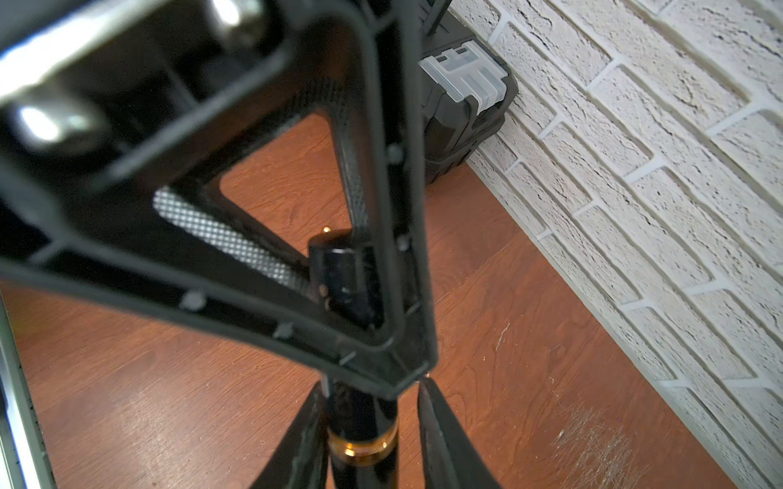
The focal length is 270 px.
1. How far from the tips of my gripper is the lipstick at pixel (361, 445)? A rough figure will do.
2 cm
